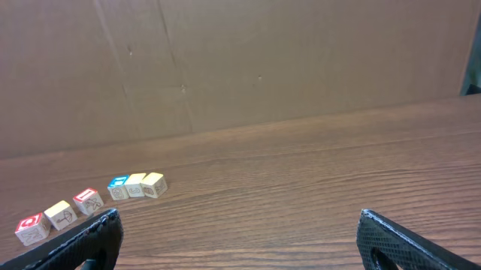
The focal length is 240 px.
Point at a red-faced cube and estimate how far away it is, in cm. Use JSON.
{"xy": [32, 231], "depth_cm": 36.7}
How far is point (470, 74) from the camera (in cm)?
54.1
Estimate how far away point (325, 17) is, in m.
0.509
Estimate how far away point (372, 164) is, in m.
0.401
